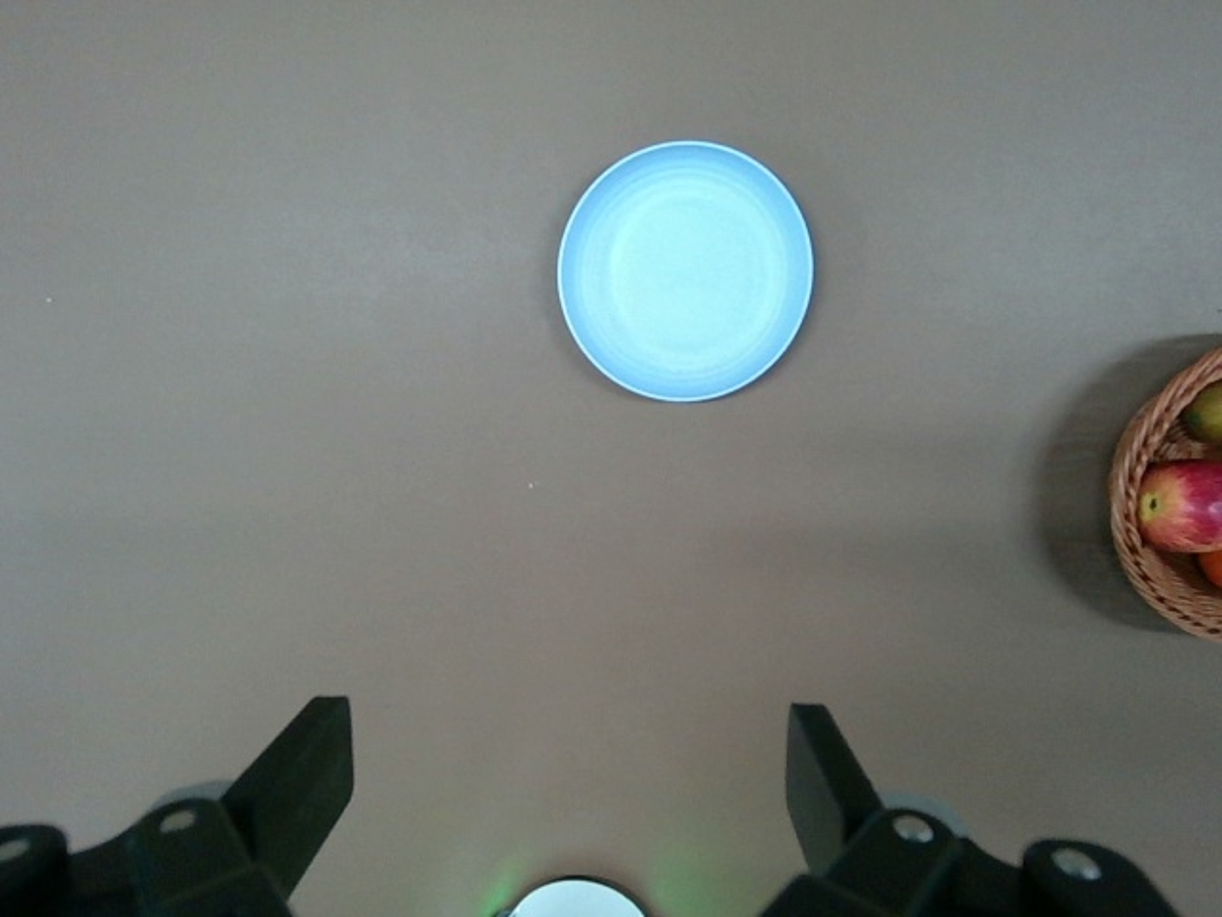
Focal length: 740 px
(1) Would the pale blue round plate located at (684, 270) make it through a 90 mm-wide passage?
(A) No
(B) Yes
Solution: (A) No
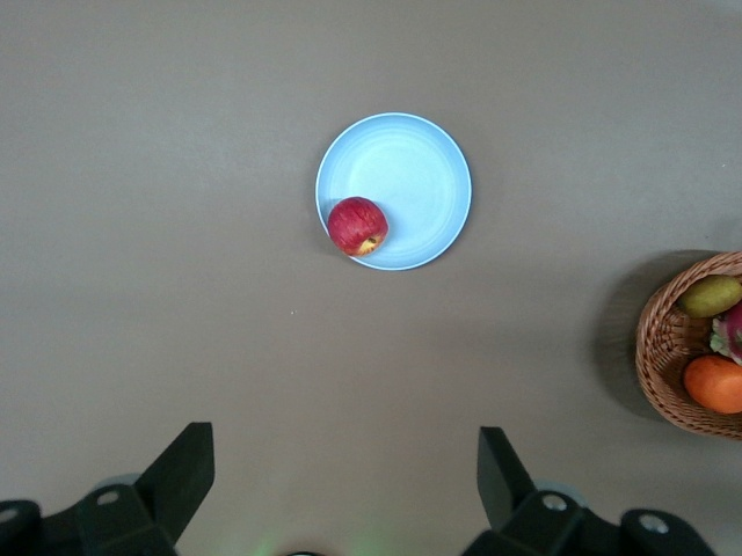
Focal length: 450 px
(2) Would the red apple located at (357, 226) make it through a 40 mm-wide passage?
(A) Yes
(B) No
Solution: (B) No
